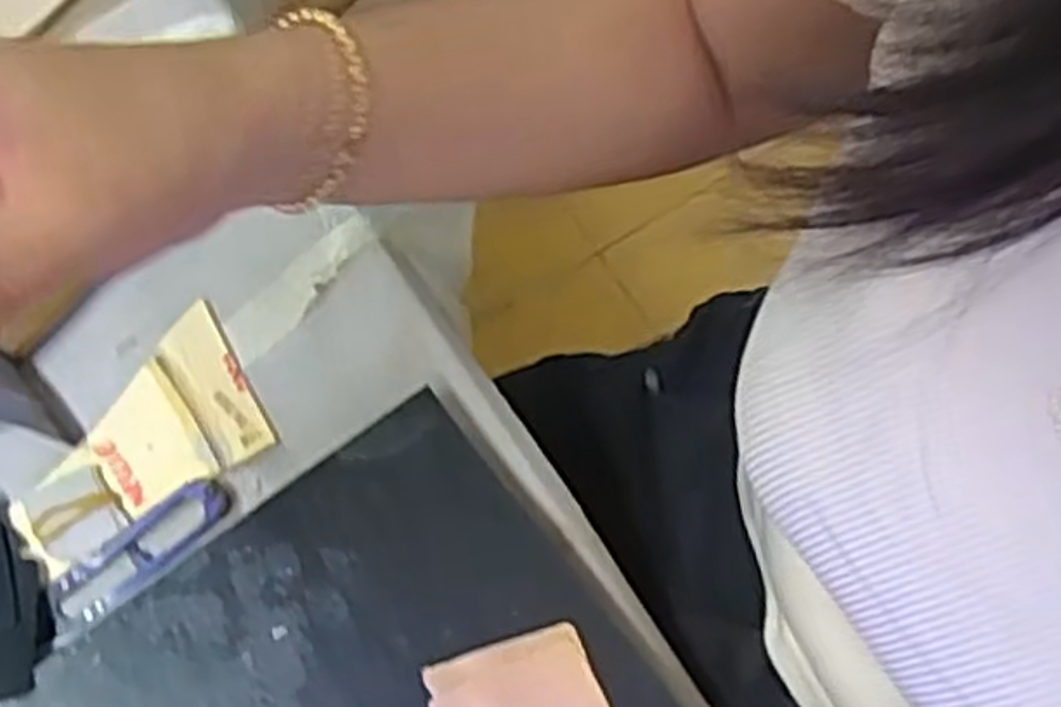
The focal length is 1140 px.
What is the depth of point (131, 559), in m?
0.418
